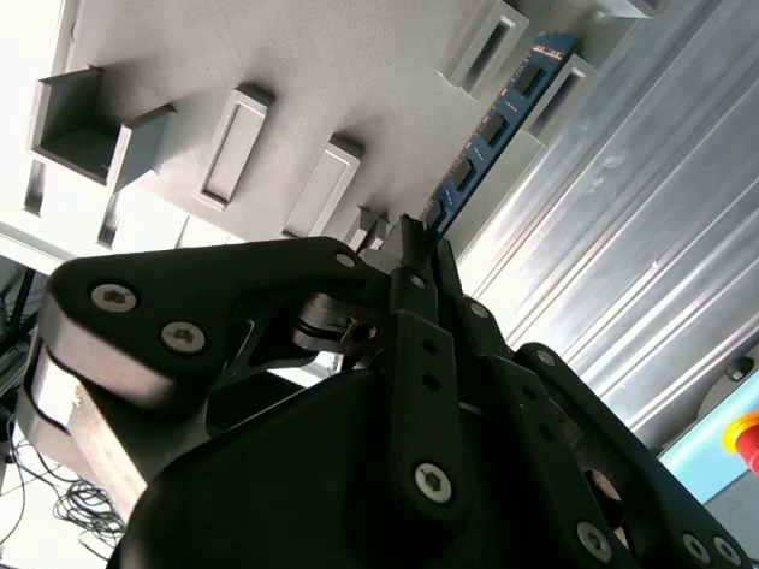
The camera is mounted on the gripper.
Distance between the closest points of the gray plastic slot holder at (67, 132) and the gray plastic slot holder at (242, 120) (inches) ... 0.8
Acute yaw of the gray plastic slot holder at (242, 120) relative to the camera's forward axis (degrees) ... 30
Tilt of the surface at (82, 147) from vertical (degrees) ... 4
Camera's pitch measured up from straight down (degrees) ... 31
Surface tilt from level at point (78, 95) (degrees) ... 87
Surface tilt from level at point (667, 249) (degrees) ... 0
